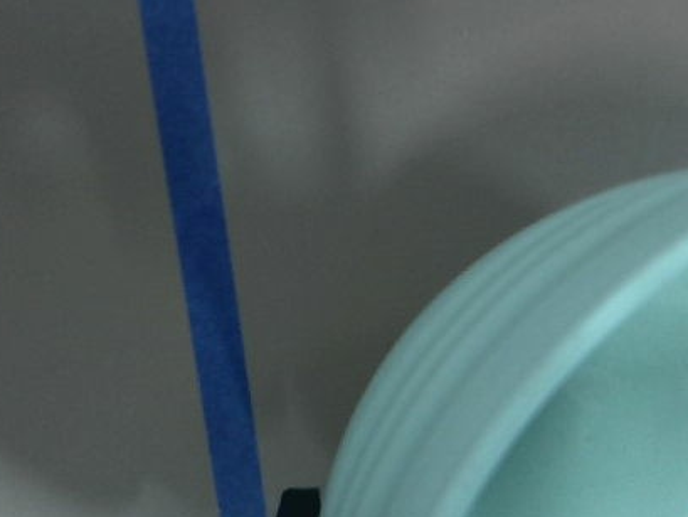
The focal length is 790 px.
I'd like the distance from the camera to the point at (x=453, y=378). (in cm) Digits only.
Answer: 11.9
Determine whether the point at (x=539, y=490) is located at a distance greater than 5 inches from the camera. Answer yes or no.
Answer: Yes.
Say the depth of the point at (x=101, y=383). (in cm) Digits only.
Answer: 16.4
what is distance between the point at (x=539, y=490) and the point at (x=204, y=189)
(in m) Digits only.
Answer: 0.100
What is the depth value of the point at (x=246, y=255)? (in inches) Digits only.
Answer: 6.5
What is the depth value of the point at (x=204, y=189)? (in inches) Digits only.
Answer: 6.2
